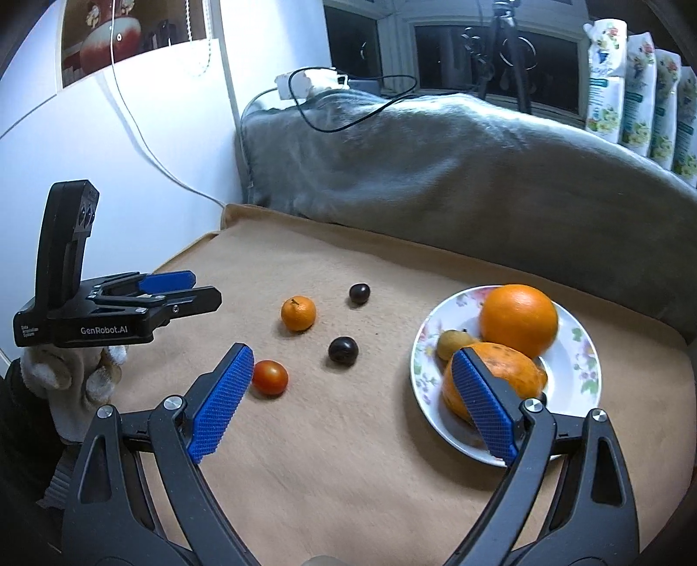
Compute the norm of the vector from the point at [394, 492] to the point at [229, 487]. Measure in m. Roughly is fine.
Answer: 0.13 m
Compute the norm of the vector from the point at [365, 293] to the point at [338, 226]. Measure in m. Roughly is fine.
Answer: 0.15 m
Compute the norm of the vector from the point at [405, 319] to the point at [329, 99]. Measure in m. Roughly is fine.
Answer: 0.28 m
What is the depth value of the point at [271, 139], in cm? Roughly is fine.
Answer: 39 cm
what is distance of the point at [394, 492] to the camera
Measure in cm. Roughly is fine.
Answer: 14 cm
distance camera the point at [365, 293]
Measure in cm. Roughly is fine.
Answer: 29 cm
